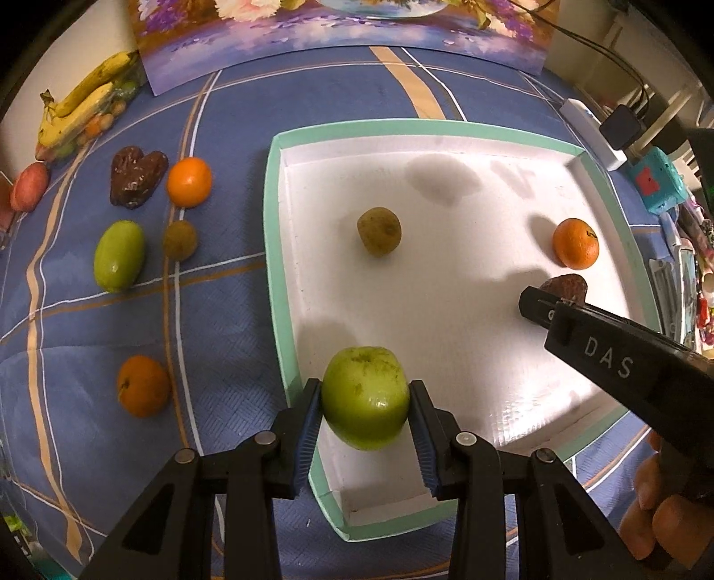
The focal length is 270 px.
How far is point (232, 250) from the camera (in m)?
0.152
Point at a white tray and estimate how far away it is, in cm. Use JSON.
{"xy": [446, 130], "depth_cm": 15.9}
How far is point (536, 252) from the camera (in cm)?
16.4
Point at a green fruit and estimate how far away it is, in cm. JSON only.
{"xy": [365, 397], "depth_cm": 9.6}
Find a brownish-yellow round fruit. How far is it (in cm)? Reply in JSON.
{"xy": [379, 231], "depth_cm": 13.6}
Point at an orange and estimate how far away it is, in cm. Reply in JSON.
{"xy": [575, 243], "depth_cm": 13.9}
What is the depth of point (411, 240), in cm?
15.8
